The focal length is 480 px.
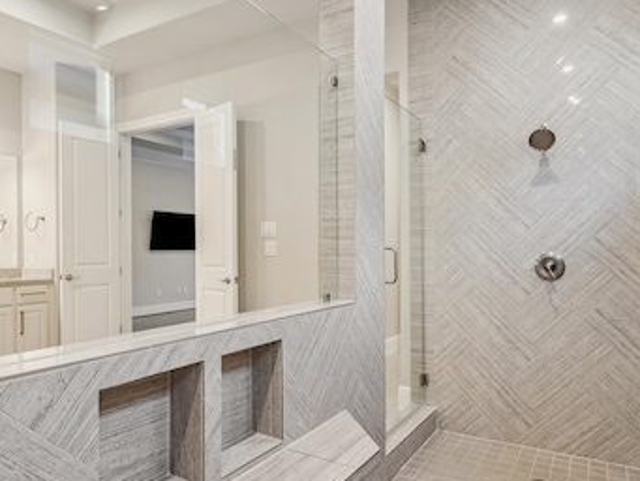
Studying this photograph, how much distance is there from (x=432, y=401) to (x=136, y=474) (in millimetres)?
2420

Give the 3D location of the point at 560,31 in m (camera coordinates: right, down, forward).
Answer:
(1.48, -1.28, 3.03)

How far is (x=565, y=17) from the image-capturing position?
3.01m

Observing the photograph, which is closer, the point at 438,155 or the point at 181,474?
the point at 181,474

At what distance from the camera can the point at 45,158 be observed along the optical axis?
6.08 feet

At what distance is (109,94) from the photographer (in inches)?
78.4

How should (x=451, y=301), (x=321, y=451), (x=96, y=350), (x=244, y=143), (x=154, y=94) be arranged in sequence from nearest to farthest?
(x=96, y=350), (x=321, y=451), (x=154, y=94), (x=244, y=143), (x=451, y=301)

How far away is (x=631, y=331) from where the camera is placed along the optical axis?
9.17ft

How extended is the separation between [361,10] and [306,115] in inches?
22.2

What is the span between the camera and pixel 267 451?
172 centimetres

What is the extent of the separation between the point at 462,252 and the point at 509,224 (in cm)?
35

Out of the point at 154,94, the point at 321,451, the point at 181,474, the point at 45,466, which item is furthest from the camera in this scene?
the point at 154,94

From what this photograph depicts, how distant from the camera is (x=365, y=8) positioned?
2403 mm

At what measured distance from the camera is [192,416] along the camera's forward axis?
1452mm

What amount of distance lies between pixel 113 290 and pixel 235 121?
125 cm

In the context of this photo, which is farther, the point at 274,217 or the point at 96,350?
the point at 274,217

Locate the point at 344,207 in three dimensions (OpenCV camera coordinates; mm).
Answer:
(116, -154, 2331)

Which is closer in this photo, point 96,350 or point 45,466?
point 45,466

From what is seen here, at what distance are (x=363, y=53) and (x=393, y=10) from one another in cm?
151

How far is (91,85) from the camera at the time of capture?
1939 mm

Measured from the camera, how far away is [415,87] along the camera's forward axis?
11.4ft

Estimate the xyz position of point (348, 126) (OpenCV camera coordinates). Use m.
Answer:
(0.13, -0.54, 2.33)

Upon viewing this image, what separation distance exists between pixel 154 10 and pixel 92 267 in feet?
4.30
